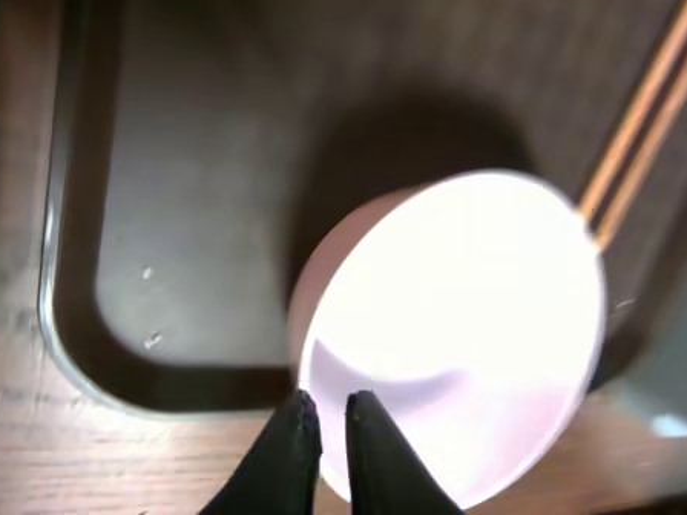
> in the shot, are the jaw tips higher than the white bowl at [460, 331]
No.
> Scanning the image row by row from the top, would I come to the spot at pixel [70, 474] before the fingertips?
No.
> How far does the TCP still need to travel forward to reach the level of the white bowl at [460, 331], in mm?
Approximately 111 millimetres.
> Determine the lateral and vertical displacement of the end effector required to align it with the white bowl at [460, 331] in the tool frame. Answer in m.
Right by 0.061 metres, down by 0.063 metres.
